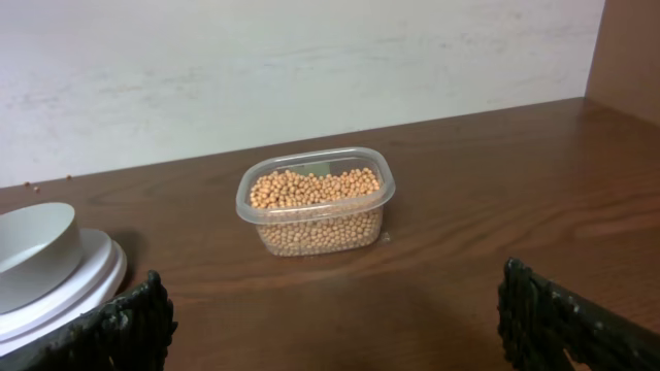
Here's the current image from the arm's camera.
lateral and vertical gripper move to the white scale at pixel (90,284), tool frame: 22.4 cm left / 14.5 cm down
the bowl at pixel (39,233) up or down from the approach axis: Down
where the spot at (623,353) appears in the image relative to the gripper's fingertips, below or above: Below
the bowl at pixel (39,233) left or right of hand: Left
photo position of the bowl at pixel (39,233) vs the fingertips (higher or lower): Higher
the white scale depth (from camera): 31.2 cm
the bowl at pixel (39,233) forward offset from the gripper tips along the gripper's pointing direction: 22.5 cm
